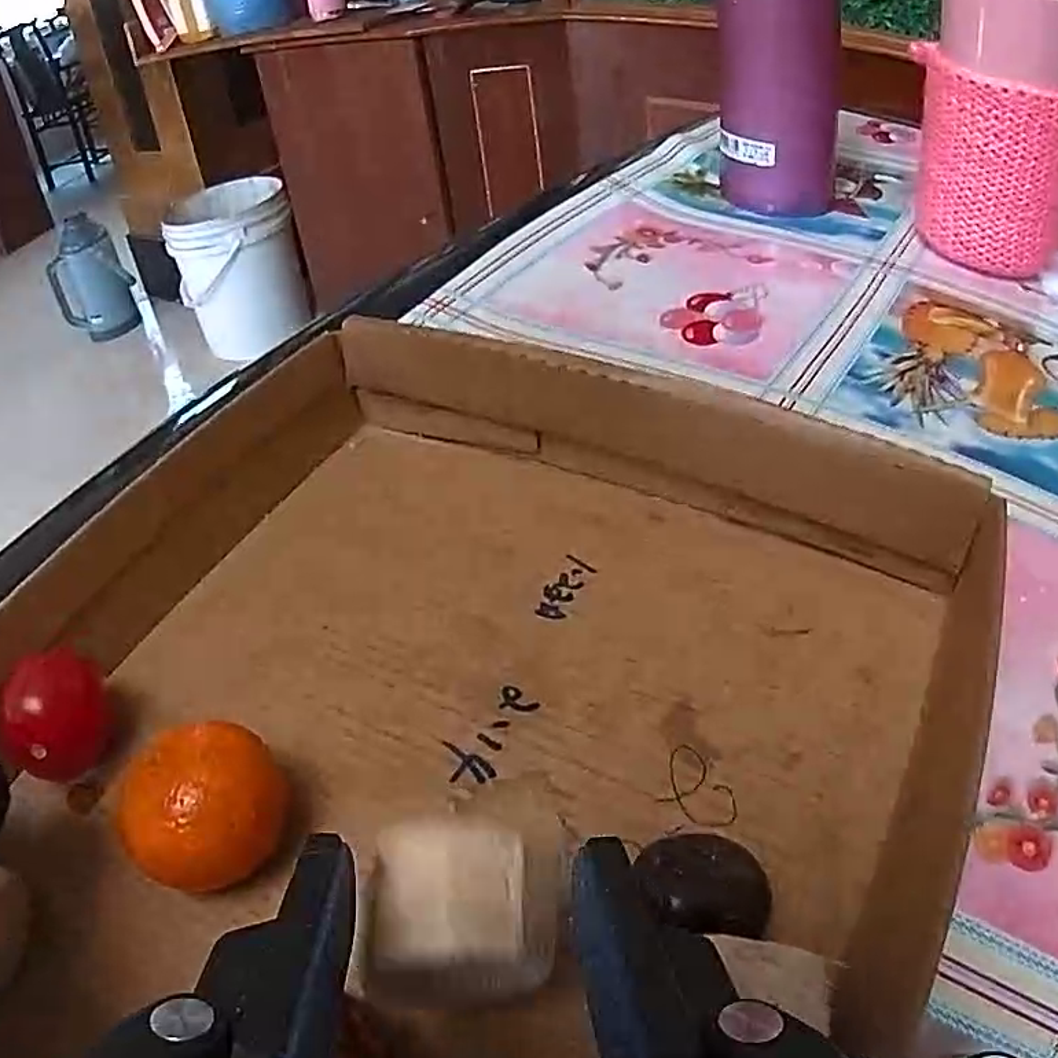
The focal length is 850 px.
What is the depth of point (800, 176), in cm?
35.2
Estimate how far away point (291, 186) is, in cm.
152.7
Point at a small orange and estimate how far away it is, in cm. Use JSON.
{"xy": [205, 792], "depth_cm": 15.4}
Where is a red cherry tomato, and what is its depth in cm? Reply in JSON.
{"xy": [52, 717], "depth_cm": 17.9}
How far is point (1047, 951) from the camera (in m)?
0.14
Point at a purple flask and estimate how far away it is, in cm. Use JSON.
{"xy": [793, 109], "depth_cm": 32.7}
